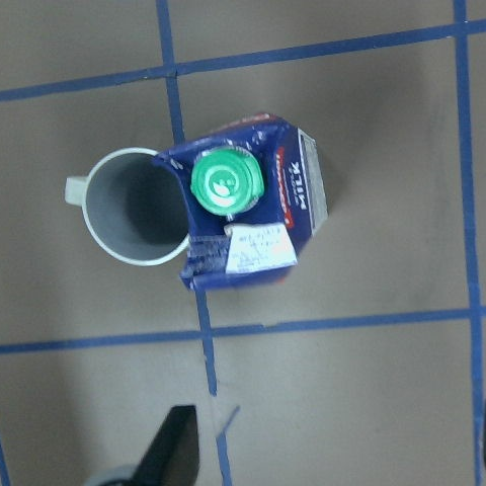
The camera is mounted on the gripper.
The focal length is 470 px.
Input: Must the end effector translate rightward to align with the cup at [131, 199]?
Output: no
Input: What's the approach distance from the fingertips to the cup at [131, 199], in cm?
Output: 23.4 cm
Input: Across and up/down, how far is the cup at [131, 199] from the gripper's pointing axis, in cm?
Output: 15.3 cm left, then 6.7 cm up
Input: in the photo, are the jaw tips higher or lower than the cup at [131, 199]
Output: lower
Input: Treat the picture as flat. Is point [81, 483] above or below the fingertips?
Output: below
